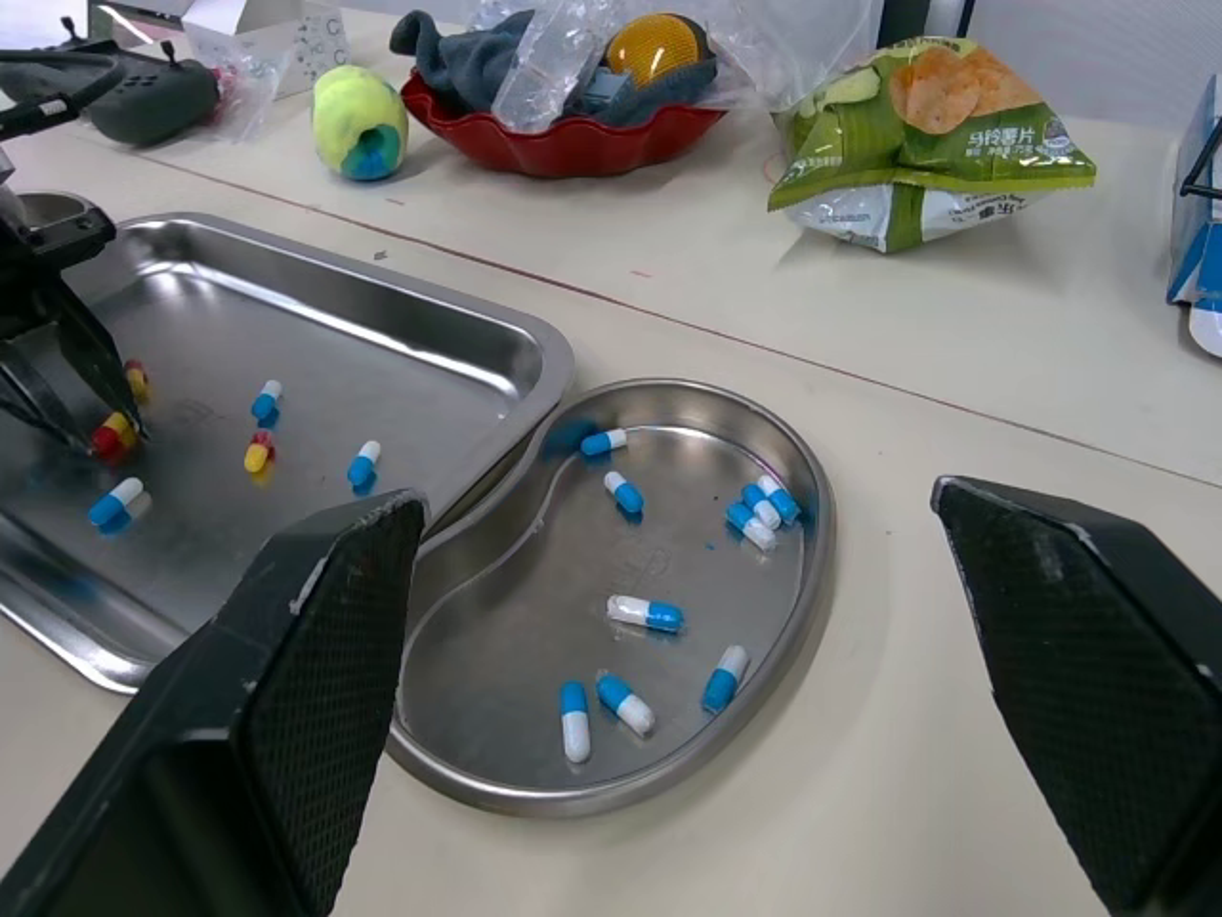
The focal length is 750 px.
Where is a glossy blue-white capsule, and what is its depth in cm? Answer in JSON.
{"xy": [575, 715], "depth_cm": 20.9}
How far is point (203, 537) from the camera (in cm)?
27.1
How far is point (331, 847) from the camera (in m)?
0.069
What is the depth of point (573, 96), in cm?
44.9
